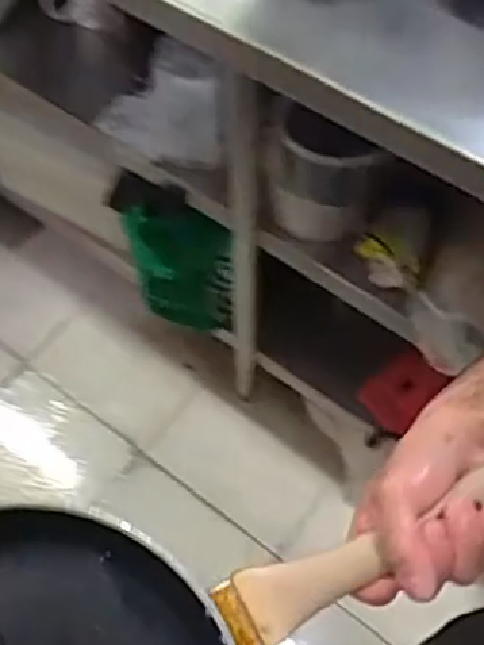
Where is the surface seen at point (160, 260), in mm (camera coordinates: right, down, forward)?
(-130, -98, 1220)

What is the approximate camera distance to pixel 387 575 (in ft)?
1.417

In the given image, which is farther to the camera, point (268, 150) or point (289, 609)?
point (268, 150)

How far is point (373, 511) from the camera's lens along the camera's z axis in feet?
1.439

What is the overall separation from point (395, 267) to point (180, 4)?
38.5 centimetres

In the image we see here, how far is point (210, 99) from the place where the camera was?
1.005m

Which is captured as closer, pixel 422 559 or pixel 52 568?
pixel 422 559

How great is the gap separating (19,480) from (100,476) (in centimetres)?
14.9

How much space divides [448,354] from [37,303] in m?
0.980

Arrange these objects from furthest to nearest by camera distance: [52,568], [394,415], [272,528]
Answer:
[272,528] > [394,415] > [52,568]

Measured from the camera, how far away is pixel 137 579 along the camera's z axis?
50.6cm

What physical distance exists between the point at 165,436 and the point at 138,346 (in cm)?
19.8

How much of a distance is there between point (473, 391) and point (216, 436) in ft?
3.381

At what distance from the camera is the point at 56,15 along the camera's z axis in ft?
3.979

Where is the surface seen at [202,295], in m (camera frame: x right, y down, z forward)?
(-0.067, -0.044, 1.288)

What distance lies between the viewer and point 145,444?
1432 millimetres

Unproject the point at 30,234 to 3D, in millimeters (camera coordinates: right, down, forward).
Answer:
(-428, -177, 1548)

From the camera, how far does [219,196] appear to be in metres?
1.037

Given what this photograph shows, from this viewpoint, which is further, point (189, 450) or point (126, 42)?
point (189, 450)

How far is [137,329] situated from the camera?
1.534m

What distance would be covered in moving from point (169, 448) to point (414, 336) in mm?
640

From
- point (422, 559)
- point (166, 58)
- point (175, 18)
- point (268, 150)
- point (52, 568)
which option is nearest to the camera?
point (422, 559)

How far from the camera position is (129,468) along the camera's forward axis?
140.6 centimetres
